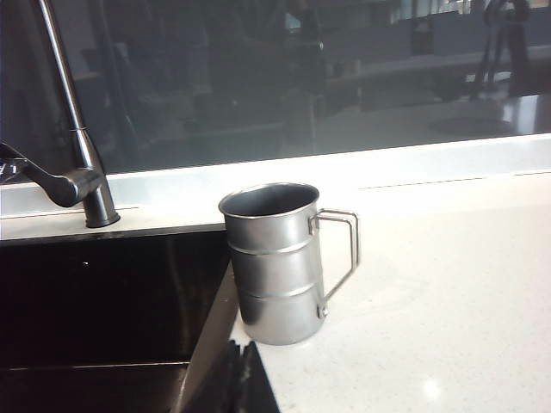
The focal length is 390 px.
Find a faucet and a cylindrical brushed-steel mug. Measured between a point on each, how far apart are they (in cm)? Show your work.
Faucet: pixel (84, 184), depth ~ 53.0 cm
Cylindrical brushed-steel mug: pixel (272, 218), depth ~ 25.5 cm
Offset across the image ~ 26.1 cm
Depth offset = 53.0 - 25.5 = 27.5 cm
Total distance = sqrt(offset across the image**2 + depth offset**2) = sqrt(26.1**2 + 27.5**2) = 37.9 cm
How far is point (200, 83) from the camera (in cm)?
59.2
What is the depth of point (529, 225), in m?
0.438
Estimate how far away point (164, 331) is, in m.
0.560
